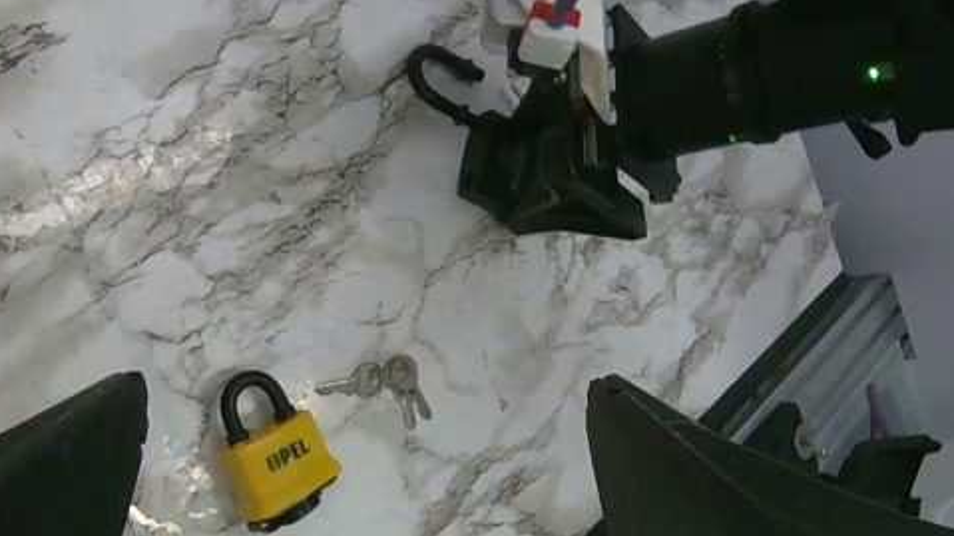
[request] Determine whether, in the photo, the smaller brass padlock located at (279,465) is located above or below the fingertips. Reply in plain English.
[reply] In the photo, the smaller brass padlock located at (279,465) is below the fingertips.
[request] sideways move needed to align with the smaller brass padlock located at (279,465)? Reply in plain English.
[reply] Measured sideways from the fingers, the position of the smaller brass padlock located at (279,465) is 1.8 in to the left.
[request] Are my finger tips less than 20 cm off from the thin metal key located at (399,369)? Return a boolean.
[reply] false
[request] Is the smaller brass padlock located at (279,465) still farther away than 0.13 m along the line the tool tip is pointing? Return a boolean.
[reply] false
